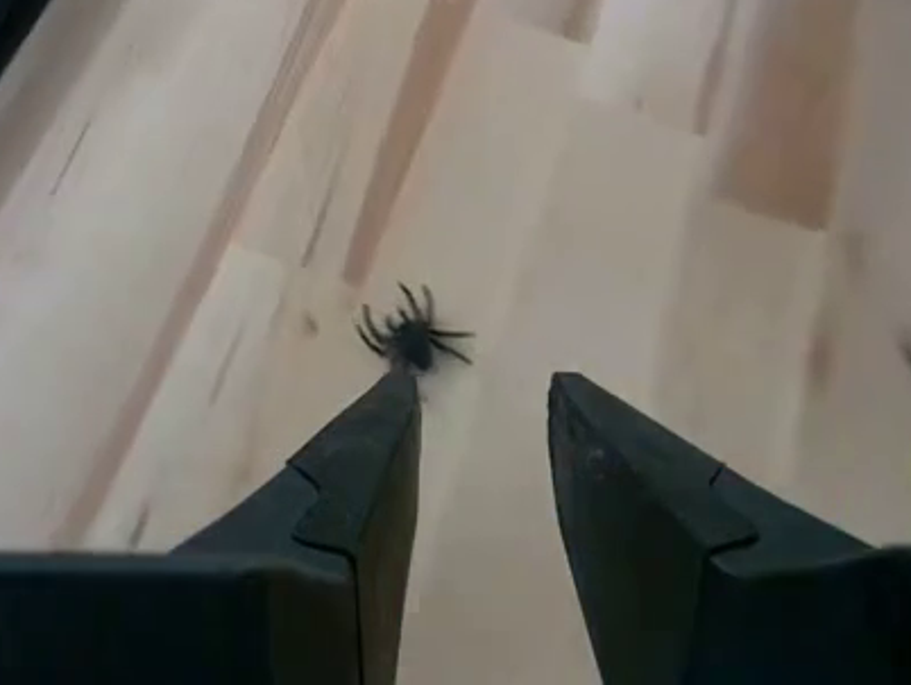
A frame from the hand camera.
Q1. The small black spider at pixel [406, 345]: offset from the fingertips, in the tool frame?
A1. Left: 16 mm, down: 37 mm, forward: 103 mm

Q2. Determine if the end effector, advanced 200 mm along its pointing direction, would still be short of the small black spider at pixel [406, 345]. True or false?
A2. False

